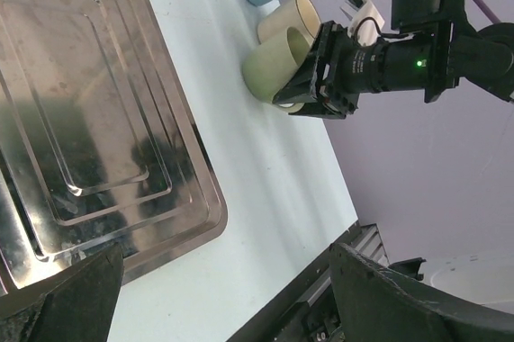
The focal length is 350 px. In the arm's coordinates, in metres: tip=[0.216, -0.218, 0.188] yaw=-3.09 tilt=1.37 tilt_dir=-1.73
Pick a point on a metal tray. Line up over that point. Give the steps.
Metal tray: at (70, 150)
Where the gripper would land: (53, 298)
Error right in the picture ≈ -0.010 m, ignoring height (the point only appears right of the landing spot because of the viewpoint)
Error up in the picture ≈ 0.126 m
Picture right, in the arm's axes = (cos(yaw), sin(yaw)) = (cos(-3.09), sin(-3.09)) = (-0.999, -0.052)
Picture up, in the arm's axes = (-sin(yaw), cos(yaw)) = (0.052, -0.999)
Move = error right · picture right + error up · picture up = -0.010 · (-0.999, -0.052) + 0.126 · (0.052, -0.999) = (0.017, -0.125) m
New position = tip + move = (0.216, -0.218) + (0.017, -0.125) = (0.233, -0.343) m
Length of the move = √(0.017² + (-0.125)²) = 0.126 m
Already lined up (within 0.02 m)? 0.126 ≥ 0.02, so no
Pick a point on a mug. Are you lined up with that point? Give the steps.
Mug: at (273, 63)
Where the gripper would land: (53, 298)
Error right in the picture ≈ 0.219 m
Error up in the picture ≈ 0.350 m
Picture right, in the arm's axes = (cos(yaw), sin(yaw)) = (cos(-3.09), sin(-3.09)) = (-0.999, -0.052)
Picture up, in the arm's axes = (-sin(yaw), cos(yaw)) = (0.052, -0.999)
Move = error right · picture right + error up · picture up = 0.219 · (-0.999, -0.052) + 0.350 · (0.052, -0.999) = (-0.201, -0.361) m
New position = tip + move = (0.216, -0.218) + (-0.201, -0.361) = (0.015, -0.579) m
Length of the move = √((-0.201)² + (-0.361)²) = 0.413 m
Lined up (within 0.02 m)? 0.413 ≥ 0.02, so no
